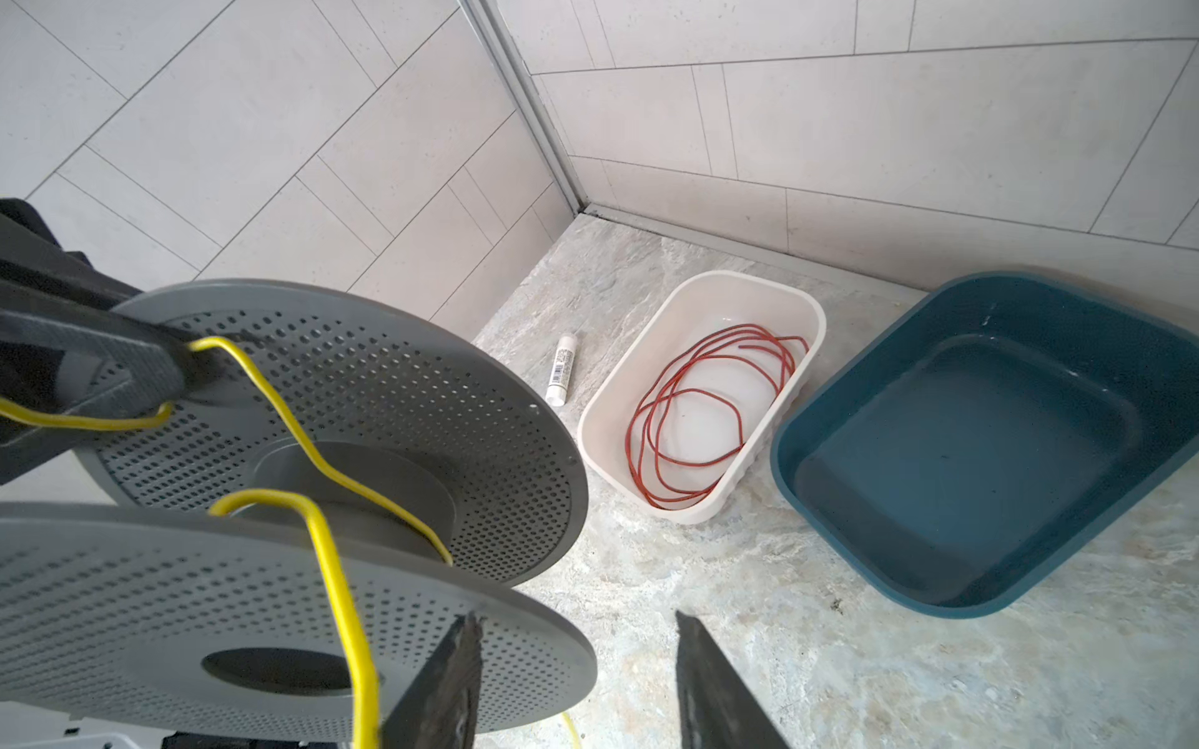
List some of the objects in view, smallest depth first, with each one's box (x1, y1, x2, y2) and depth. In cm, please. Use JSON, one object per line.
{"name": "gray perforated spool", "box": [61, 280, 587, 584], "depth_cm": 13.2}
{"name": "dark teal plastic bin", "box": [772, 273, 1199, 618], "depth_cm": 33.4}
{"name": "red cable", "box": [625, 323, 810, 509], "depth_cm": 45.4}
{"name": "white plastic bin", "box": [578, 270, 826, 524], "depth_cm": 48.4}
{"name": "white tube", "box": [545, 335, 577, 408], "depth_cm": 53.9}

